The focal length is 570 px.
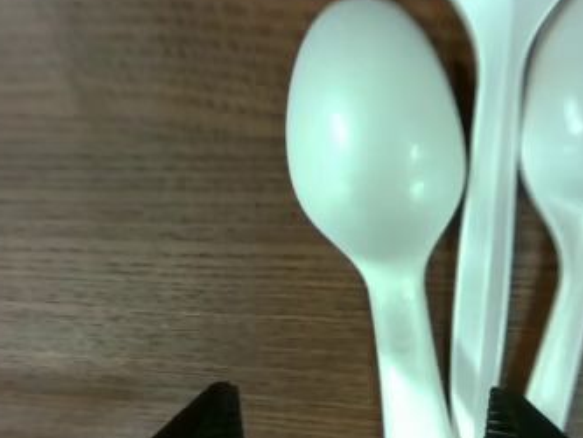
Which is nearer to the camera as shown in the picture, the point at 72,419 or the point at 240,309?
the point at 240,309

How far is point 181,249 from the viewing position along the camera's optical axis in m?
0.13

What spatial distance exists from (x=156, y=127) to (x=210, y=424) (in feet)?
0.21

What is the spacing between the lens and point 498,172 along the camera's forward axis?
107 mm

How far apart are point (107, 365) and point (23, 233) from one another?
0.04m

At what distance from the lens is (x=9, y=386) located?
157 mm

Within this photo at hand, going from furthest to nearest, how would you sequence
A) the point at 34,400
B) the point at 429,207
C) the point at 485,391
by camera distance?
the point at 34,400 > the point at 485,391 > the point at 429,207

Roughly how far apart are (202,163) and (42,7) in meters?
0.04

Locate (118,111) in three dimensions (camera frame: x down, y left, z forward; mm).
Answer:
(-22, 35, 122)

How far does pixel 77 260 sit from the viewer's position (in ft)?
0.45

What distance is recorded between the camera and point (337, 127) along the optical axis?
103 millimetres

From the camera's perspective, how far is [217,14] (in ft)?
0.36

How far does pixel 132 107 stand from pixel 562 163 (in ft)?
0.28

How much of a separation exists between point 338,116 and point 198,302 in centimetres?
5.9

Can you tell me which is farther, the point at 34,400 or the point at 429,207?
the point at 34,400

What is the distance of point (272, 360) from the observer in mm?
140

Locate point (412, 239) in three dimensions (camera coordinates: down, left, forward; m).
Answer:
(0.004, -0.024, 0.112)

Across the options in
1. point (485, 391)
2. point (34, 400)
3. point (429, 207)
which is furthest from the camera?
point (34, 400)

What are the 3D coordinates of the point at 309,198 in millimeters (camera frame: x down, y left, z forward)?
(-4, -4, 112)

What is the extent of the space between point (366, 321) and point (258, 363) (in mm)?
29

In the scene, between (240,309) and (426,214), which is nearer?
(426,214)

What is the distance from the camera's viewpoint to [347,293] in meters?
0.13

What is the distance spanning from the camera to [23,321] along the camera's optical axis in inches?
5.83
